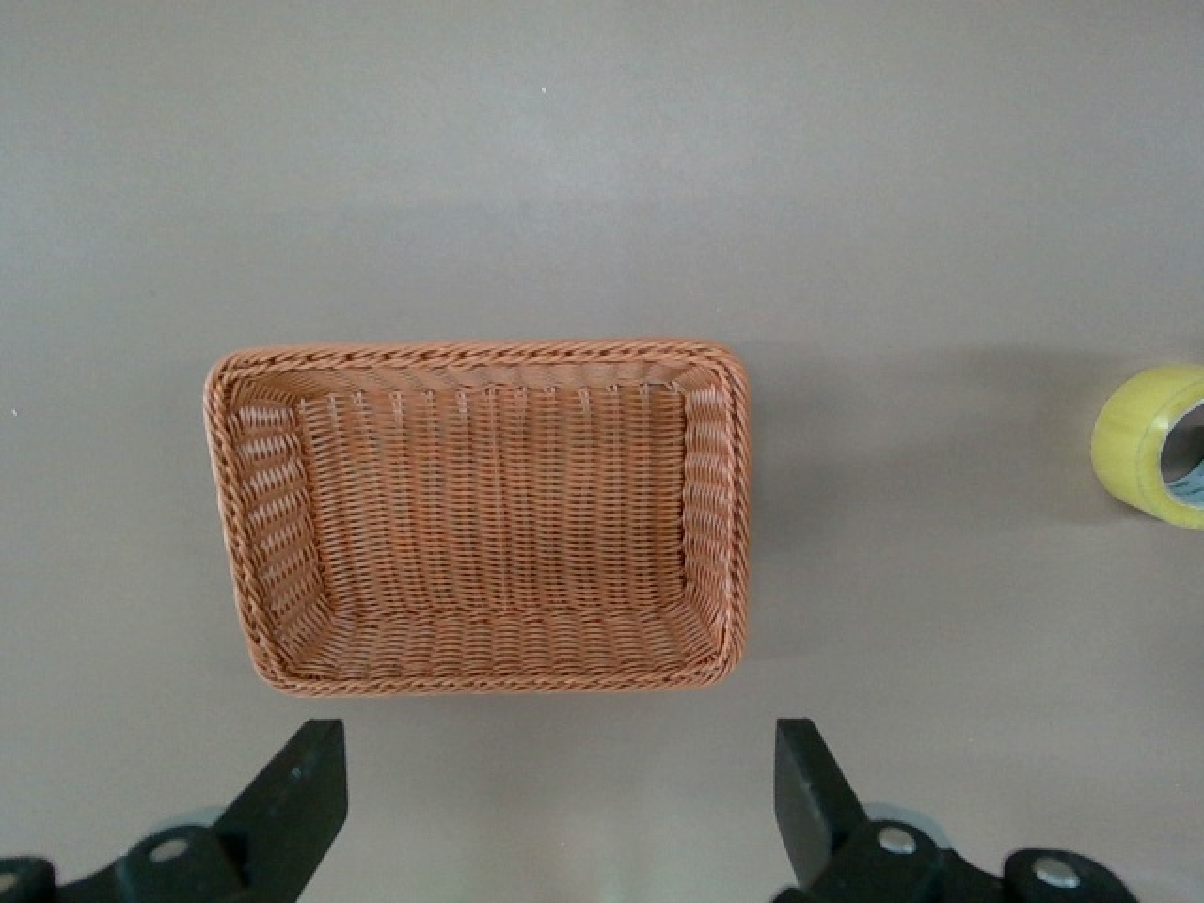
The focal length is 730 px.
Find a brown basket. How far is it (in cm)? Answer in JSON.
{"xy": [516, 518], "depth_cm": 53.4}
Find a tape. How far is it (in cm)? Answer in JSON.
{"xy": [1142, 412], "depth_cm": 49.6}
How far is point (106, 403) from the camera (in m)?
0.513
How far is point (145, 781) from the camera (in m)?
0.592
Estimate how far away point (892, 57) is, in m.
0.464
